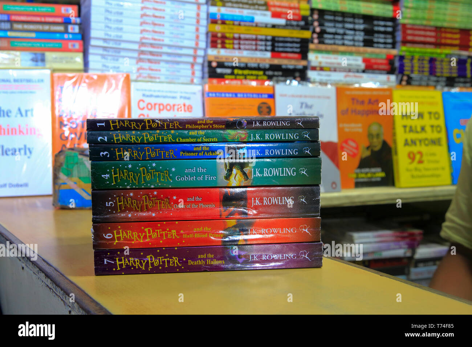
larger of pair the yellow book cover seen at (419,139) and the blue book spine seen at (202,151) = The blue book spine.
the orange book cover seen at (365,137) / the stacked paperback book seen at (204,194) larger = The stacked paperback book.
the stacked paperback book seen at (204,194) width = 13.6cm.
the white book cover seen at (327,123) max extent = 19.3cm.
